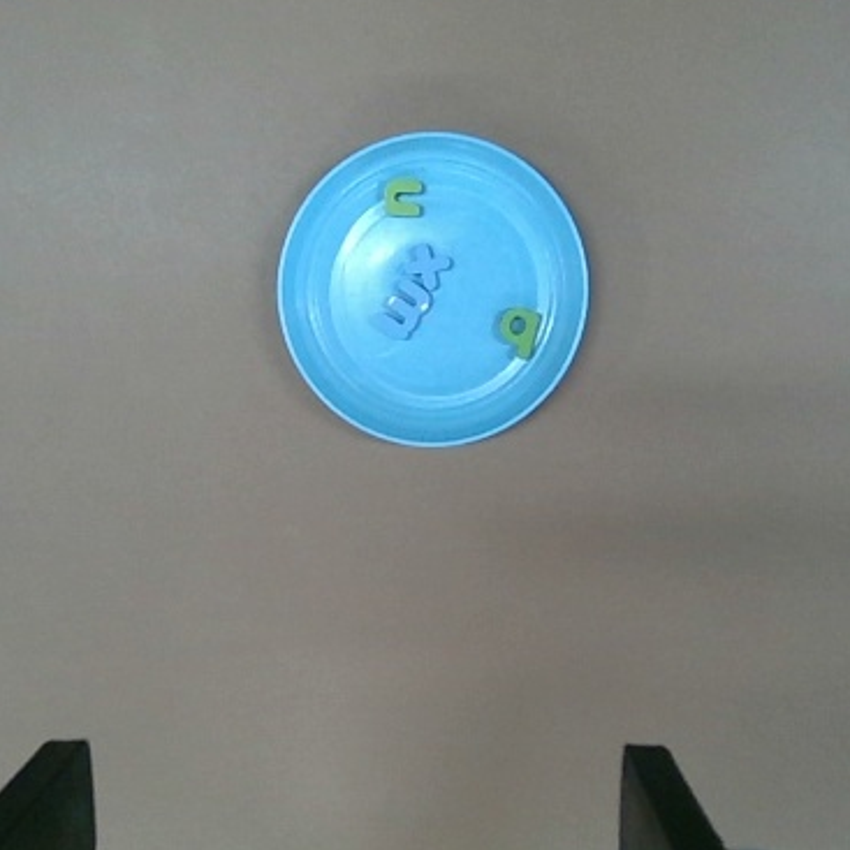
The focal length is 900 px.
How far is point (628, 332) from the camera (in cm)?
60.0
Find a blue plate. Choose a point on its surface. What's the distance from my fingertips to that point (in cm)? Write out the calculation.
Where the fingertips would meet: pixel (356, 796), depth ≈ 16.4 cm
Blue plate: pixel (434, 286), depth ≈ 59.2 cm
Forward = object depth - fingertip depth = 59.2 - 16.4 = 42.8 cm
Right of the fingertips ≈ 2.4 cm
Down from the fingertips ≈ -17.5 cm
Straight-line distance = √(forward² + right² + down²) = √(42.8² + 2.4² + (-17.5)²) = 46.3 cm
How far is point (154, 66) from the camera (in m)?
0.578
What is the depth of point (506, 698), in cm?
65.4
